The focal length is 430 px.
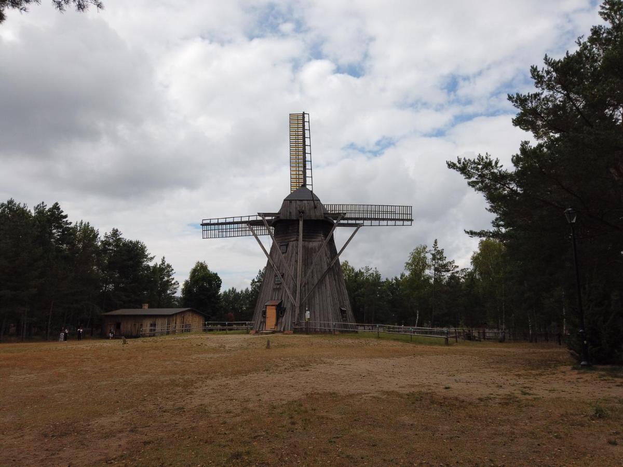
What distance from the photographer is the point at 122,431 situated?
816cm

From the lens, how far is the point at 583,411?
341 inches

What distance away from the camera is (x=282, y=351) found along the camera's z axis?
853 inches

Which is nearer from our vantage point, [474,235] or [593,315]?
[593,315]

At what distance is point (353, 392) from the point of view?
1105 cm

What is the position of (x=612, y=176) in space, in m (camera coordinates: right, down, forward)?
(10.97, -2.07, 15.59)

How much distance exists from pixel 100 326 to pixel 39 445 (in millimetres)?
62523

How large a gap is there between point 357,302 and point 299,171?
43.5 metres

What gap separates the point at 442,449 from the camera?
672cm

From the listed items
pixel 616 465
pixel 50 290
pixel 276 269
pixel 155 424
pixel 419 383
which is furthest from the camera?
pixel 50 290

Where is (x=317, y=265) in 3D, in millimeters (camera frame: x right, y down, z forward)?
(542, 2708, 35750)

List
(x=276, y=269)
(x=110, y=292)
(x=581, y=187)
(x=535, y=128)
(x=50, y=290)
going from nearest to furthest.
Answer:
(x=581, y=187) → (x=535, y=128) → (x=276, y=269) → (x=50, y=290) → (x=110, y=292)

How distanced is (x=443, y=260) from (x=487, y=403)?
4728 centimetres

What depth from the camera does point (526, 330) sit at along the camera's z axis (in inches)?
1932

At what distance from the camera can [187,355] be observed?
20.3m

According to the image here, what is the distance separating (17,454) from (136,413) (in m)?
2.62

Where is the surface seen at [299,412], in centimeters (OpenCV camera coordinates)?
(-25, 380, 911)

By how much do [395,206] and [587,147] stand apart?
2522cm

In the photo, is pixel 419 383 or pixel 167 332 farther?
pixel 167 332

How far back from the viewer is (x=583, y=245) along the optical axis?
18.6 metres

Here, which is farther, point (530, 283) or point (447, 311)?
point (447, 311)

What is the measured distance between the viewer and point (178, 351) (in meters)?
21.8

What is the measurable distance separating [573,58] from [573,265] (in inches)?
369
